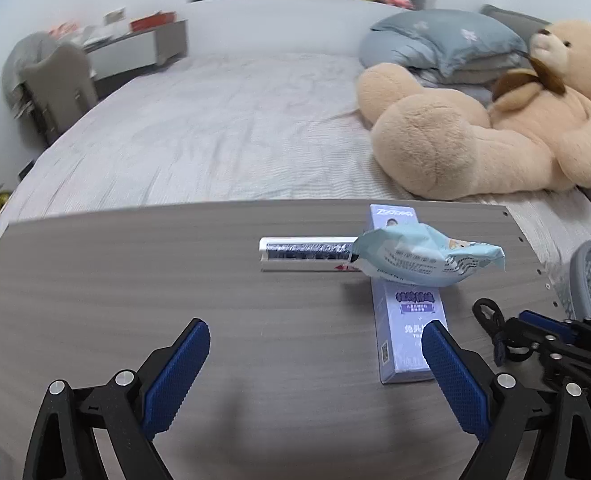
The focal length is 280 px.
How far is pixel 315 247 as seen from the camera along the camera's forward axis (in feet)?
0.738

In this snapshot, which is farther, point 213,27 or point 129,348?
point 213,27

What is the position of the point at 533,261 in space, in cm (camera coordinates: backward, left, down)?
(-23.6, -28.4, 2.4)

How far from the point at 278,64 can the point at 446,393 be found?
1.354 meters

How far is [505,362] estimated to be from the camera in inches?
6.46

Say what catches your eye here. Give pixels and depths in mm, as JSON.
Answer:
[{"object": "table", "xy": [137, 282], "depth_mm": 217}, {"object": "purple box", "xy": [399, 327], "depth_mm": 161}, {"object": "blue packet", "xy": [423, 254], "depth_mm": 138}]

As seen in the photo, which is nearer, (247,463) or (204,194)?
(247,463)

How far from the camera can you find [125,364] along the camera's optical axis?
166 millimetres

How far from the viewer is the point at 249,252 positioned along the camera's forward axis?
242 millimetres

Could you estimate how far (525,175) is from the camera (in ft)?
1.404

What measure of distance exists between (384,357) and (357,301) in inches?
2.18

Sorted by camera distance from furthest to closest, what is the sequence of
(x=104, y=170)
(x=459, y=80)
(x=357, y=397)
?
1. (x=459, y=80)
2. (x=104, y=170)
3. (x=357, y=397)

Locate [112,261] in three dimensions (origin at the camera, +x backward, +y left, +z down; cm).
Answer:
(-23.1, 18.5, 2.0)

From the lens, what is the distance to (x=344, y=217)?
0.273 metres

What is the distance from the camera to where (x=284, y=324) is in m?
0.197

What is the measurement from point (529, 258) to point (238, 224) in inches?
13.24

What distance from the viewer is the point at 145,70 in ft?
3.477

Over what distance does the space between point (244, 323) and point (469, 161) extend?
0.386 meters
